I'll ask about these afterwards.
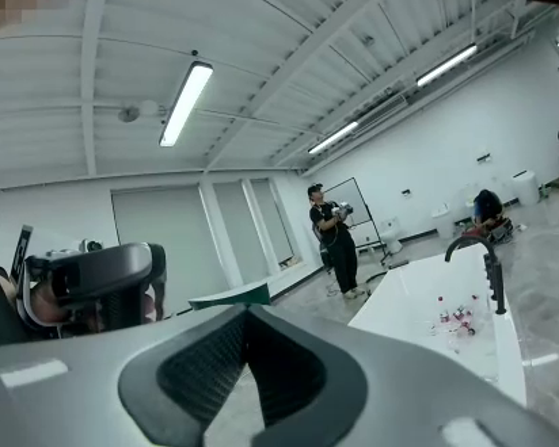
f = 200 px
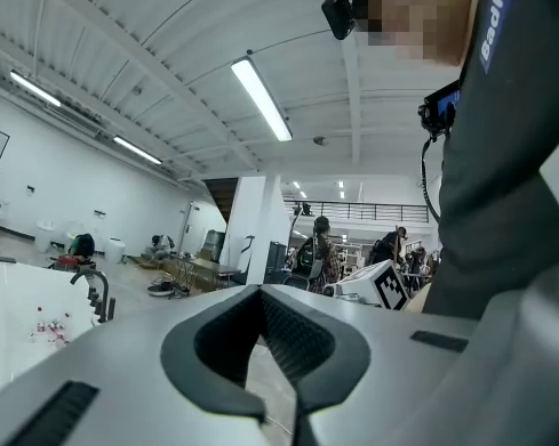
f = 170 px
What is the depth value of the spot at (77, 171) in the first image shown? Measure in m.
around 2.12 m
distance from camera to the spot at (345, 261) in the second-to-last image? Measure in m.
around 3.07 m
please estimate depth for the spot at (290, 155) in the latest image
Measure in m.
around 3.25 m
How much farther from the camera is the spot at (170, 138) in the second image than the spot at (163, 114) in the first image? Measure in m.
0.90 m
